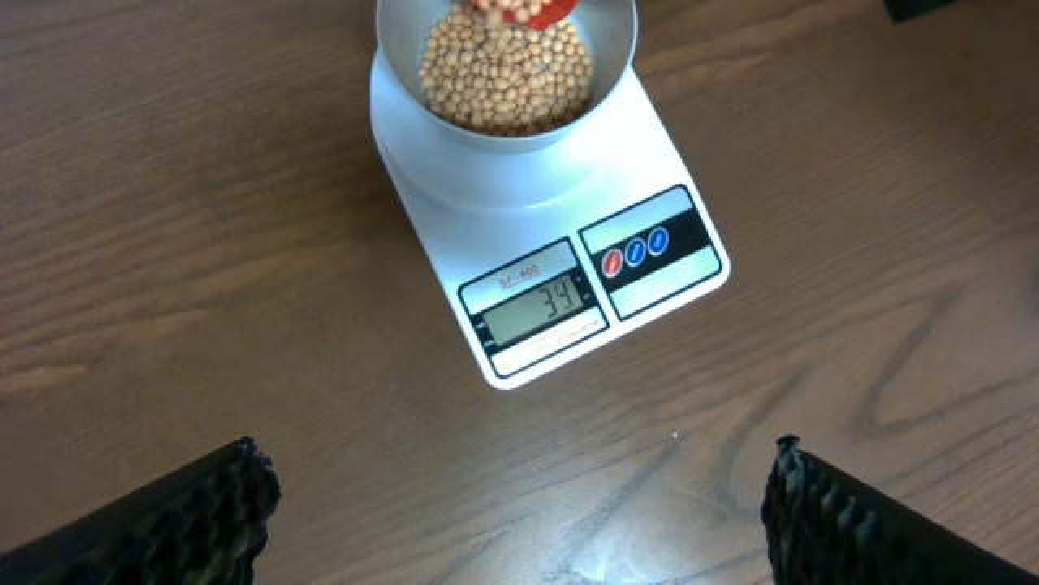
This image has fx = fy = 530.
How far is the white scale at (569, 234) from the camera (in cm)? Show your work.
Physical span ≈ 15.1 cm
Edges: (417, 233), (657, 118)
Apparent span = √((657 - 417)² + (233 - 118)²) = 266 px
Depth = focal length · physical span / apparent span = 530 · 15.1 / 266 = 30.1 cm
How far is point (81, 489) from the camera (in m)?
0.281
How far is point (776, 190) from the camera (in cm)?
32.4
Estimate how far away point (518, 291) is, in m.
0.287
